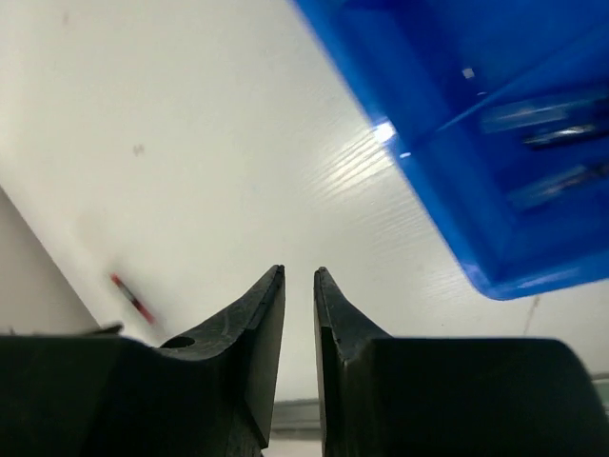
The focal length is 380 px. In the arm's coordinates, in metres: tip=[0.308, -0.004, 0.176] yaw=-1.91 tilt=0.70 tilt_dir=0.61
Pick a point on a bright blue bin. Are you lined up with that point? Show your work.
Bright blue bin: at (425, 64)
Spot straight below the gripper: (434, 165)
Gap right in the picture ~ -0.013 m
Gap up in the picture ~ 0.067 m
Picture right, in the arm's axes = (cos(yaw), sin(yaw)) = (cos(-1.91), sin(-1.91)) = (-0.333, -0.943)
Picture up, in the arm's axes = (-sin(yaw), cos(yaw)) = (0.943, -0.333)
Move = gap right * picture right + gap up * picture up = -0.013 * (-0.333, -0.943) + 0.067 * (0.943, -0.333) = (0.068, -0.010) m
New position = tip + move = (0.308, -0.004) + (0.068, -0.010) = (0.376, -0.014) m
Distance to move = sqrt(0.068**2 + (-0.010)**2) = 0.069 m
Lined up (within 0.02 m)? 0.069 >= 0.02, so no
